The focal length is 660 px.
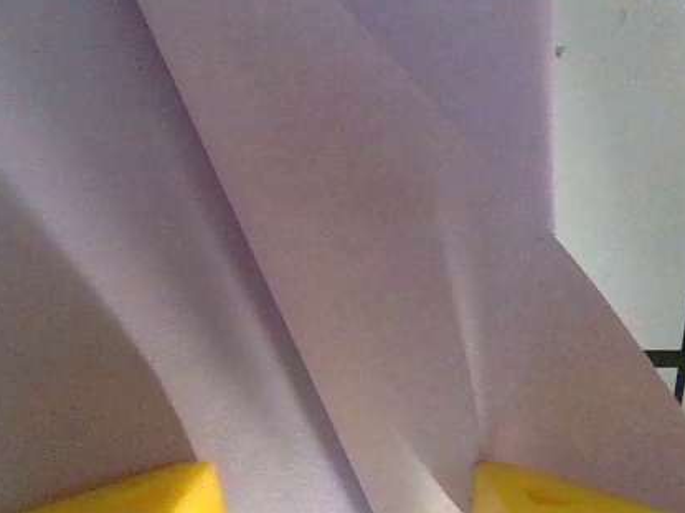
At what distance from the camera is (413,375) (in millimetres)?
100

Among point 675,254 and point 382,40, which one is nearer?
point 382,40

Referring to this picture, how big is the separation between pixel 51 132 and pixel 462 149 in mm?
57

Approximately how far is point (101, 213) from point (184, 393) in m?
0.027

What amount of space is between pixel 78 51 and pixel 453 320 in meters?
0.064

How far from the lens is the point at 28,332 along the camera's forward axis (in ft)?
0.257

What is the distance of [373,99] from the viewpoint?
0.090 metres

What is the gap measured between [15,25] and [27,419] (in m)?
0.047

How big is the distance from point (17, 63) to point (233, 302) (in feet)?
0.133

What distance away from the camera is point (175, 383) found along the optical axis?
89 millimetres

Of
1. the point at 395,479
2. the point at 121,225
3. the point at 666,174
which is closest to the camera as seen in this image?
the point at 121,225

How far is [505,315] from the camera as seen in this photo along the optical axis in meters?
0.104

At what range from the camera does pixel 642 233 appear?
0.451ft

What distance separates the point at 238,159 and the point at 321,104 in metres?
0.013

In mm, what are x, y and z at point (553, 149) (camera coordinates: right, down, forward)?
(39, -20, 121)

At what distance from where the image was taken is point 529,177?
0.118m

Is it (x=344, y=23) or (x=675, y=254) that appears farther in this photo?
(x=675, y=254)

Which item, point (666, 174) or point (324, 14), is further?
point (666, 174)

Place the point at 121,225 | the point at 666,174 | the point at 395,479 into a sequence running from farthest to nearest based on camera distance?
the point at 666,174, the point at 395,479, the point at 121,225

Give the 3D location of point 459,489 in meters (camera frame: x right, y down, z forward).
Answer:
(0.019, 0.038, 0.106)

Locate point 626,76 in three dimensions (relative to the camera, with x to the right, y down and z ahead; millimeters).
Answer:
(56, -35, 129)

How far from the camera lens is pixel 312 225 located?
90 mm

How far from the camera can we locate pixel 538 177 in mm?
120
